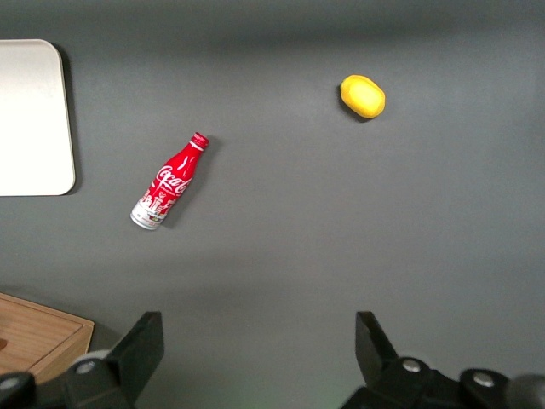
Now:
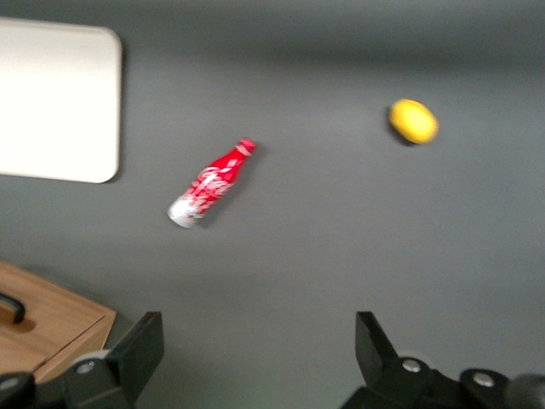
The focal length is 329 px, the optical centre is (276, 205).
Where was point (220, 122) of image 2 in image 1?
[171, 120]
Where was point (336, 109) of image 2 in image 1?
[285, 93]
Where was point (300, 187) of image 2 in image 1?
[259, 176]
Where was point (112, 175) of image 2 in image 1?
[72, 186]
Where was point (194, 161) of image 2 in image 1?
[151, 162]
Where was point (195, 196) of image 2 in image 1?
[155, 197]
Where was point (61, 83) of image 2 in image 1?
[6, 99]
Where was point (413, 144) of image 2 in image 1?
[366, 119]
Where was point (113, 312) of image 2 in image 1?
[91, 323]
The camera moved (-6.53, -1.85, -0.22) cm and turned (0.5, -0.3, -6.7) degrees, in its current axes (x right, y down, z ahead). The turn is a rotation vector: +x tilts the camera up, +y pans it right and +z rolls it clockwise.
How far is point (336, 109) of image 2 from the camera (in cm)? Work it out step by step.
In image 1: (285, 93)
Lens distortion: small
With the camera's turn undone = (285, 93) rotated by (-0.5, 0.3, 6.7) degrees = (299, 98)
Shift in x = 299 - 336 = -37 px
Pixels from centre = 299 - 276 = 23 px
Depth = (focal length * move right - pixels from centre * move ahead) / shift = (329 * (-6.53) - 23 * (-0.22)) / (-37) = (-2148.37 - (-5.06)) / (-37) = -2143.31 / (-37) = 57.9 cm
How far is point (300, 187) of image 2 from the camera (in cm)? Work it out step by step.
In image 1: (259, 176)
Lens distortion: small
With the camera's turn undone = (259, 176) rotated by (-0.5, 0.3, 6.7) degrees = (264, 177)
Shift in x = 264 - 300 = -36 px
Pixels from centre = 264 - 276 = -12 px
Depth = (focal length * move right - pixels from centre * move ahead) / shift = (329 * (-6.53) - (-12) * (-0.22)) / (-36) = (-2148.37 - 2.64) / (-36) = -2151.01 / (-36) = 59.8 cm
